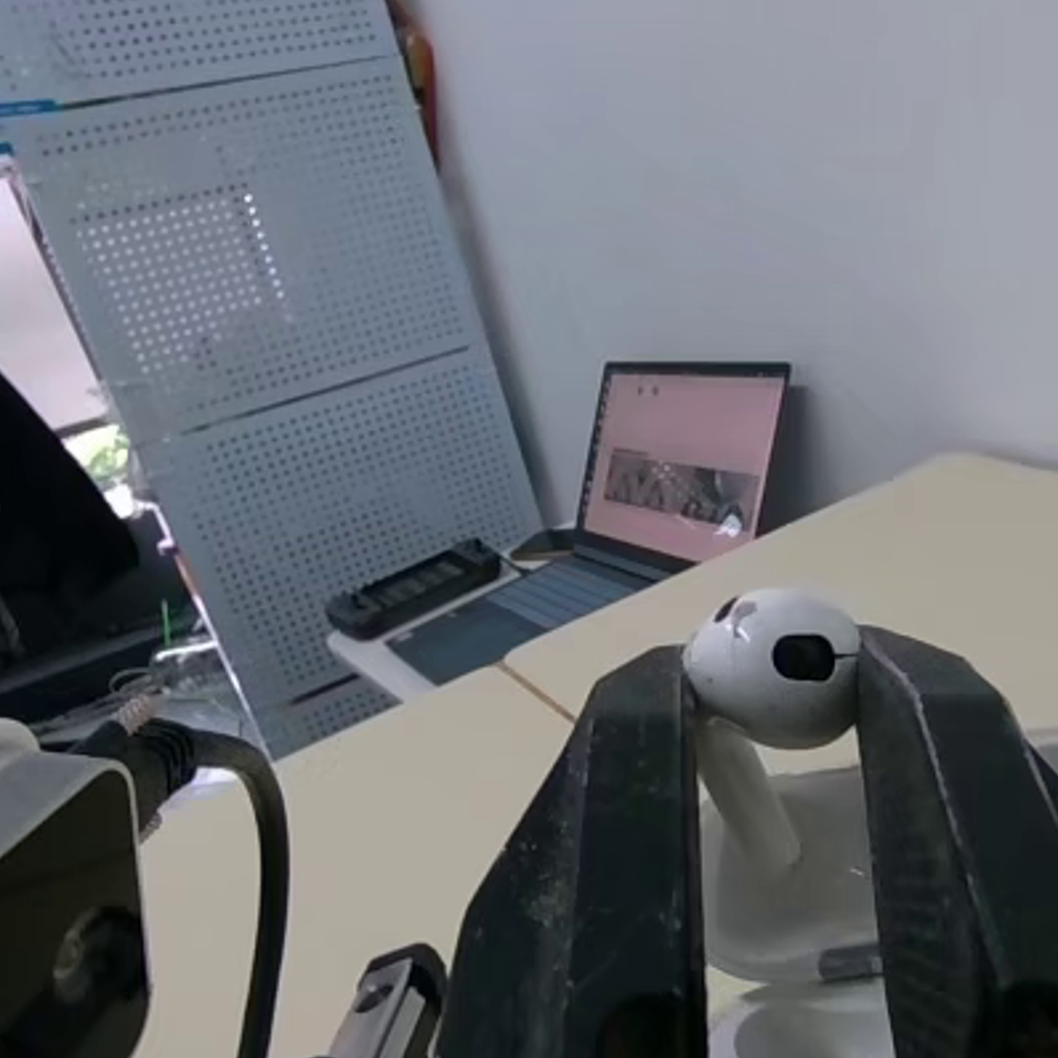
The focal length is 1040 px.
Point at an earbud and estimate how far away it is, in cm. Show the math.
Pixel: (772, 665)
Opposite edges: (770, 591), (770, 870)
Size in pixels = 870 - 591 = 279 px
True size ≈ 2.8 cm
Distance from the camera = focal length × true size / size in pixels = 1040 × 2.8 / 279 = 10.4 cm
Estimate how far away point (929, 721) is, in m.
0.08
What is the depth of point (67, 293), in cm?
126.8
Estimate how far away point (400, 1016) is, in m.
0.15
